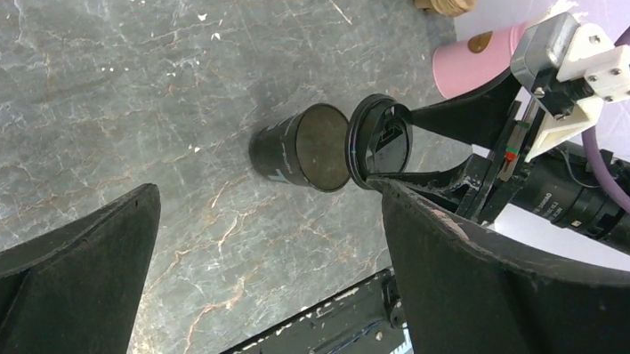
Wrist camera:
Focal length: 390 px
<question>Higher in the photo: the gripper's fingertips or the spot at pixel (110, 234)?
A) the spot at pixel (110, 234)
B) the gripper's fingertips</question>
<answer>B</answer>
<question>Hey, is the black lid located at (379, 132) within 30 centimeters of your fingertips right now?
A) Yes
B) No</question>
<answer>A</answer>
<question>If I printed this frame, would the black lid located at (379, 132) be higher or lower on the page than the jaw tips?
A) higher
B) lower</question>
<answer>A</answer>
